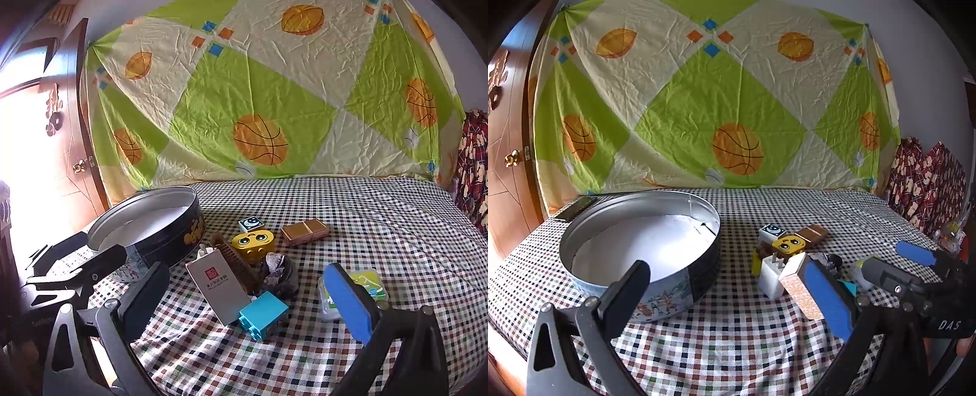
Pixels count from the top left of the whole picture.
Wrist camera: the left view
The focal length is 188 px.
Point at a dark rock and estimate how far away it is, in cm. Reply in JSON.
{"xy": [280, 274], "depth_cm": 20.3}
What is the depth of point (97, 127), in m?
0.574
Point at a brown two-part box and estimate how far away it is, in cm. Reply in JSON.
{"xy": [305, 232], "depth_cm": 29.0}
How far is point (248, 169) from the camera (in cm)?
58.7
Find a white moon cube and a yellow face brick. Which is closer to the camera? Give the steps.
White moon cube: pixel (250, 225), depth ≈ 31.2 cm
Yellow face brick: pixel (252, 243), depth ≈ 26.4 cm
Comparison: 26.4 < 31.2
Closer: yellow face brick
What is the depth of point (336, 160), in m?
0.494
